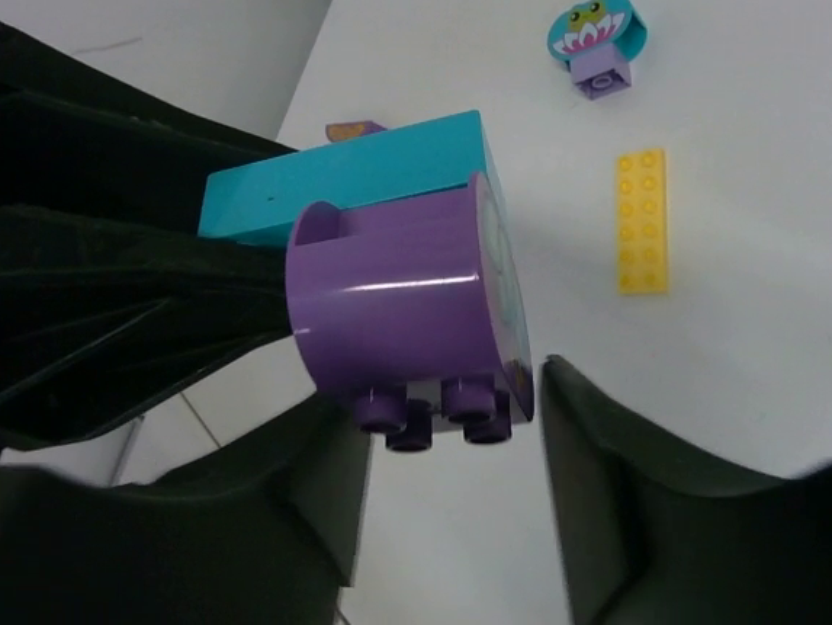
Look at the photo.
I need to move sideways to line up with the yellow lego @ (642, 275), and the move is 119 mm right.
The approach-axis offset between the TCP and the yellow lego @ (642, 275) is 166 mm.
